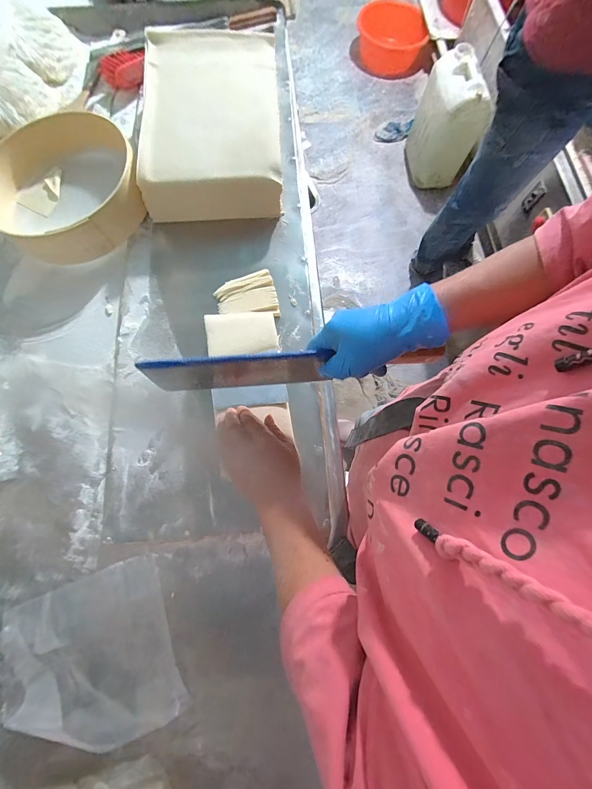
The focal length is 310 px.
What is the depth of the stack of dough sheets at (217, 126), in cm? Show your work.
Edge pixels: (209, 29), (209, 221)
True size ≈ 37.8 cm
Size in the image = 221 − 29 = 192 px
Distance from the camera = focal length × true size / size in the image = 310 × 37.8 / 192 = 61.0 cm
